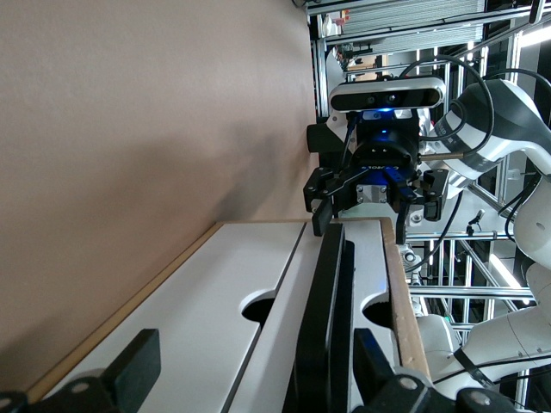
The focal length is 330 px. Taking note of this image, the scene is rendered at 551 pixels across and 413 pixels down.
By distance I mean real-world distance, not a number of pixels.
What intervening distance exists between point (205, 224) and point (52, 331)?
20.5 cm

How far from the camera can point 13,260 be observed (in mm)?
176

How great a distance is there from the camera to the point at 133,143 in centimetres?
26.9

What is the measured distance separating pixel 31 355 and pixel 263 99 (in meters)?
0.550

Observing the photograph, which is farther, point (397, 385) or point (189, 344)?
point (189, 344)

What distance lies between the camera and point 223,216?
17.18 inches

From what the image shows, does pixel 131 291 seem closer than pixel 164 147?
Yes

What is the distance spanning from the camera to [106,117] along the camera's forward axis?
0.242 metres

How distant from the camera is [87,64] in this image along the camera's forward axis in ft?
0.742

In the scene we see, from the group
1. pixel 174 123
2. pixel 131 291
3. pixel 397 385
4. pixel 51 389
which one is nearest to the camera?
pixel 397 385

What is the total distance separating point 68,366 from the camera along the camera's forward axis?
0.661ft

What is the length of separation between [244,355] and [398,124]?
0.272 m

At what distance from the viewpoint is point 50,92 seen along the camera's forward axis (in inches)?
7.86

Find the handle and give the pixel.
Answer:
[332,327]

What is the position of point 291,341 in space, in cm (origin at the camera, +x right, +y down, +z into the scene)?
(0.8, 7.8, 19.9)

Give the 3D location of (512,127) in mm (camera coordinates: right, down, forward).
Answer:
(303, -107, 428)

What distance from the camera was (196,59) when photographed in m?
0.378

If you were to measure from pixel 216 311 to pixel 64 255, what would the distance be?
107mm
